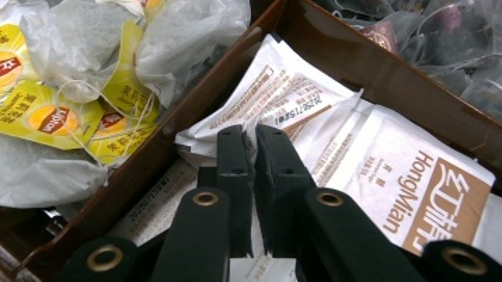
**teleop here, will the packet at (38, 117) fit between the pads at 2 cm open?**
No.

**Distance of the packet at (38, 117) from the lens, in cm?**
10.3

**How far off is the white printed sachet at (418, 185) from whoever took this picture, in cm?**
10.9

